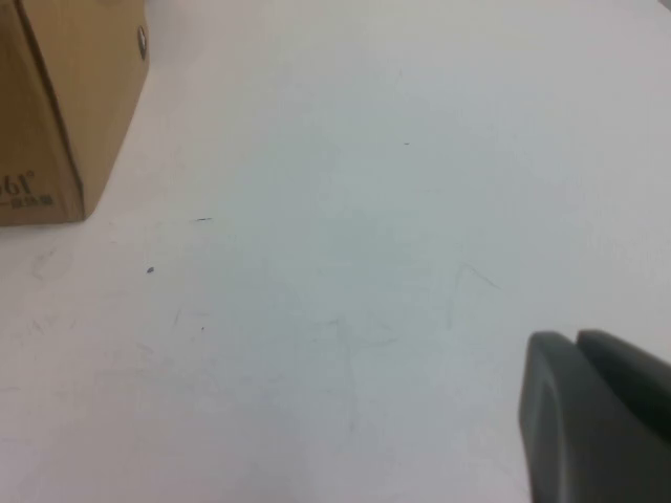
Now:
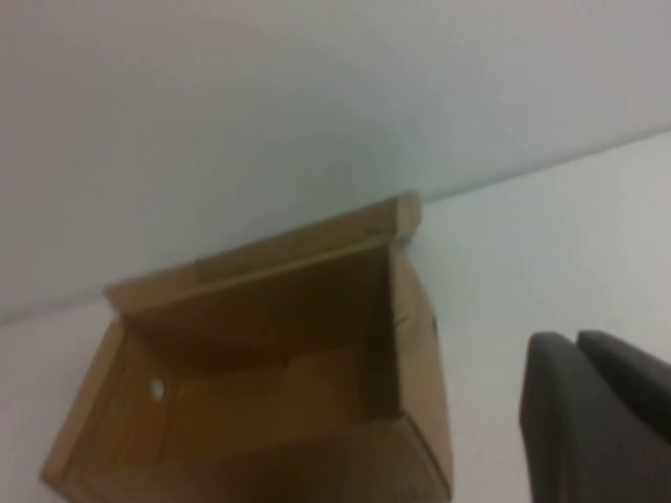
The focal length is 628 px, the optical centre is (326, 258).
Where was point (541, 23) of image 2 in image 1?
out of view
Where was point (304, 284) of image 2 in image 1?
out of view
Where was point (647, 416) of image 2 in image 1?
on the gripper
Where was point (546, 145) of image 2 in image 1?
out of view
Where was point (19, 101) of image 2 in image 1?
out of view
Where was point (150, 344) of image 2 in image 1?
out of view
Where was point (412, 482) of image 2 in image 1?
[24, 152]
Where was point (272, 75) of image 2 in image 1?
out of view
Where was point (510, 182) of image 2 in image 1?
out of view
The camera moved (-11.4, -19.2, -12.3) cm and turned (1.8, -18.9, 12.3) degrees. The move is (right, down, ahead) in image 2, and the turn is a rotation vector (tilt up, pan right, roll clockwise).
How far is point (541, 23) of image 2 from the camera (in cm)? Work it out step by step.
Match in image 1: out of view, so can't triangulate
Estimated depth ≈ 65.3 cm
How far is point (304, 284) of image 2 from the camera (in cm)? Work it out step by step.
Match in image 1: out of view, so can't triangulate
Estimated depth ≈ 62.5 cm
